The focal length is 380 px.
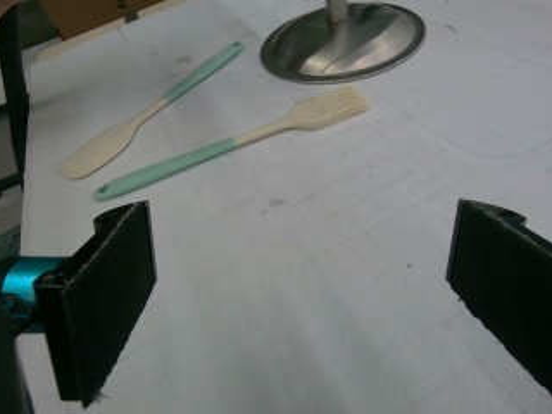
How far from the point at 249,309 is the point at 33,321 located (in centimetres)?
12.9

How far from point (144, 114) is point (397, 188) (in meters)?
0.225

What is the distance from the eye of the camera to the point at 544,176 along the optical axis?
20.4 centimetres

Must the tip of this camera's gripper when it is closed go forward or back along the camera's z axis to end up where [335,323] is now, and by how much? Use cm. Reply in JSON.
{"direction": "forward", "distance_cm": 5.9}

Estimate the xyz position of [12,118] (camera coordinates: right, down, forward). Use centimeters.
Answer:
(-28.0, -9.5, 38.4)

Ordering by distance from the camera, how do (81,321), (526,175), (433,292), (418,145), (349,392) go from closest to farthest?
(81,321) < (349,392) < (433,292) < (526,175) < (418,145)

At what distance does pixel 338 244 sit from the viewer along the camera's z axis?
7.87 inches

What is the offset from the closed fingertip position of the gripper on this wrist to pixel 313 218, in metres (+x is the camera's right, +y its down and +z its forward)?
(0.016, -0.002, 0.102)

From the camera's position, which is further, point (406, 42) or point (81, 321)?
point (406, 42)

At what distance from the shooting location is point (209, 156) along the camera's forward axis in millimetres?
264

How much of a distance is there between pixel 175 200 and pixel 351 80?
168mm

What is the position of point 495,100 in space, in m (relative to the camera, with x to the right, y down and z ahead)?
(0.144, -0.070, 0.251)

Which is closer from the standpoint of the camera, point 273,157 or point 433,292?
point 433,292

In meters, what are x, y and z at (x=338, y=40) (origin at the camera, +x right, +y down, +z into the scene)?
(0.055, -0.148, 0.334)

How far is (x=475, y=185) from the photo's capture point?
0.208 metres

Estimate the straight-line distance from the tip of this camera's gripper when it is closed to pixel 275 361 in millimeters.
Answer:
79

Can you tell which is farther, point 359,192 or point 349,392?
point 359,192

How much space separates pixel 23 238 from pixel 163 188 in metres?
0.103

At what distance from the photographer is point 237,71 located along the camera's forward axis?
0.346m

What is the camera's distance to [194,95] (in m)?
0.332

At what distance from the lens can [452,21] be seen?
33.1 cm

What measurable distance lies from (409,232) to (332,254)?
0.042 m

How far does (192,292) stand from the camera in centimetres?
19.6

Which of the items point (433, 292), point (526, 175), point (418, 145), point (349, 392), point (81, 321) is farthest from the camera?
point (418, 145)

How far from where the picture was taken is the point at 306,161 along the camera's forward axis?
247mm

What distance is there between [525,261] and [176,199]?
0.680ft

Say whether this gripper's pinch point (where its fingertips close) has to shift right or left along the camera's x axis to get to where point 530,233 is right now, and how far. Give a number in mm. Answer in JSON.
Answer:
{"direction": "right", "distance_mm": 47}
